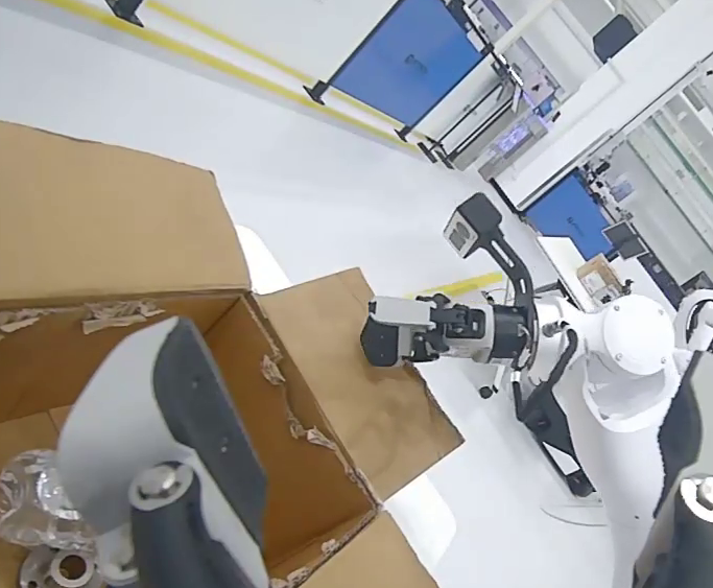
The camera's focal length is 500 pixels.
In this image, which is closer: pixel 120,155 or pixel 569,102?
pixel 120,155
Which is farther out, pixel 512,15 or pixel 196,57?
pixel 512,15
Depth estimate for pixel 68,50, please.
about 6.3ft
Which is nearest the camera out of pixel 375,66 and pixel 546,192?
pixel 375,66
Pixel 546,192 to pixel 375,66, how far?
about 12.3ft
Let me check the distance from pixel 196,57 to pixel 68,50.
about 2.6ft
